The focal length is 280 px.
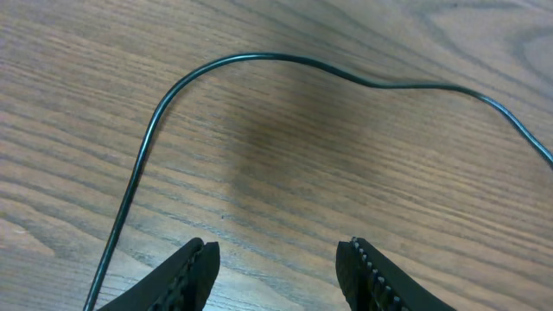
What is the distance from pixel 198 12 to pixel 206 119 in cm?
8.3

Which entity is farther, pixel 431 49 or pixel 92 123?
pixel 431 49

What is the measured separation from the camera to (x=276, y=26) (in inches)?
8.46

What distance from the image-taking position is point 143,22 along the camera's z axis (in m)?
0.202

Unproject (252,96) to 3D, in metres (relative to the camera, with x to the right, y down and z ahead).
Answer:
(-0.019, -0.043, 0.203)

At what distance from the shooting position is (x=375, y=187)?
0.204 metres

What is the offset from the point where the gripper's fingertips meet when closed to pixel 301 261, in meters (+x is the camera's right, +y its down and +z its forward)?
(0.017, 0.037, 0.093)

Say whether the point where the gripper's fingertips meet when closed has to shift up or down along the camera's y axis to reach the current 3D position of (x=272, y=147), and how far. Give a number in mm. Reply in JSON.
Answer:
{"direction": "up", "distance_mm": 40}

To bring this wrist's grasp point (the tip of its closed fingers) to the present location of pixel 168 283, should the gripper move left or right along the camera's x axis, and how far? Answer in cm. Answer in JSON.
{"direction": "left", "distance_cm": 2.5}

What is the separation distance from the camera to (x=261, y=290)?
0.182 metres

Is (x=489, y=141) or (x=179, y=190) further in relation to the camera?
(x=489, y=141)

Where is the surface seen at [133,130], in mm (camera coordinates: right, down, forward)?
(-98, -17, 189)

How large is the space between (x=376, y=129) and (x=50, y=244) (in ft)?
0.755

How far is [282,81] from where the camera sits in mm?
208

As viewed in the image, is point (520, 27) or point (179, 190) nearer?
point (179, 190)

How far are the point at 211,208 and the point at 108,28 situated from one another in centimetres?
14.7

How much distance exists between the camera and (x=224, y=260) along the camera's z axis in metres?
0.182

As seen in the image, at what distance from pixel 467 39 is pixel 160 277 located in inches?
11.15

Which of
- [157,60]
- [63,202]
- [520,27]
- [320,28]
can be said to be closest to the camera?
[63,202]

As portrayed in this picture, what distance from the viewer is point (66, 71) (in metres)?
0.189

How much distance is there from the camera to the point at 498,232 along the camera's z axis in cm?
21.0

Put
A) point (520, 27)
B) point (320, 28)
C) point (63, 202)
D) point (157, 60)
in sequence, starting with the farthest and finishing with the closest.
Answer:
point (520, 27), point (320, 28), point (157, 60), point (63, 202)

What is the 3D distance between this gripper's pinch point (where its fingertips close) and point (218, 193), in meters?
0.102

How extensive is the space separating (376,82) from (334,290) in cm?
15.6

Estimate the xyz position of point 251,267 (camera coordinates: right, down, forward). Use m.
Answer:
(-0.017, 0.073, 0.184)

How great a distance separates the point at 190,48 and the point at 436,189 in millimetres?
210

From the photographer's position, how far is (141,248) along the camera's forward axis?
0.177 meters
